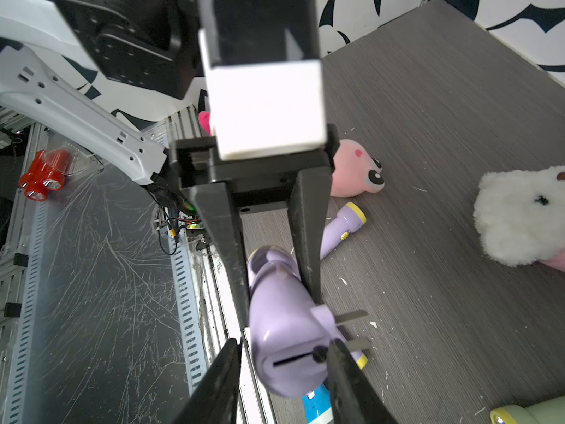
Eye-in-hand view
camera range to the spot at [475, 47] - 52.9 cm
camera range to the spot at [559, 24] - 43.1 cm
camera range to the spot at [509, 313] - 32.9 cm
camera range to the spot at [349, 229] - 40.7 cm
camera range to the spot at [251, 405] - 37.0 cm
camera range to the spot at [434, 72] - 53.0 cm
